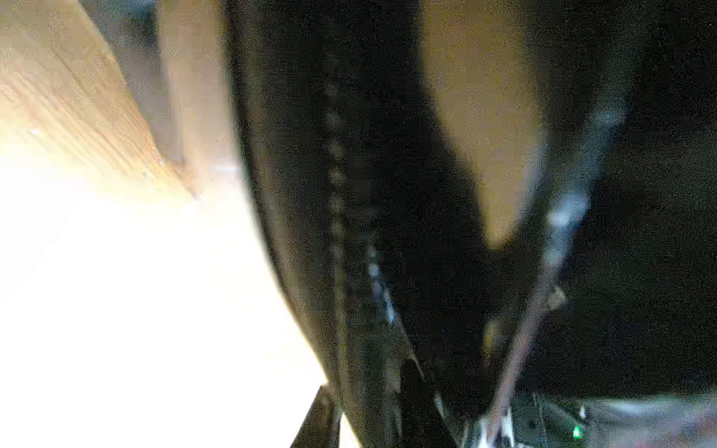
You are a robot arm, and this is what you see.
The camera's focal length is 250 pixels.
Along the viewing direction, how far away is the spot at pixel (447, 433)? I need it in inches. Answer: Somewhere near 2.5 inches.
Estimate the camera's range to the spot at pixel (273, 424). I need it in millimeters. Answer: Depth: 203 millimeters.
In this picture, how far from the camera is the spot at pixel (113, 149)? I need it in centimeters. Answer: Roughly 9.9 centimeters.
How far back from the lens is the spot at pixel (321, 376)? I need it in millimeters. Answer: Its depth is about 226 millimeters.
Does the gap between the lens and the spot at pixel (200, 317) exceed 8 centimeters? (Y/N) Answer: Y
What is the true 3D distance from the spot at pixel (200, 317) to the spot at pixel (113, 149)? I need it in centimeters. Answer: About 8.8 centimeters.
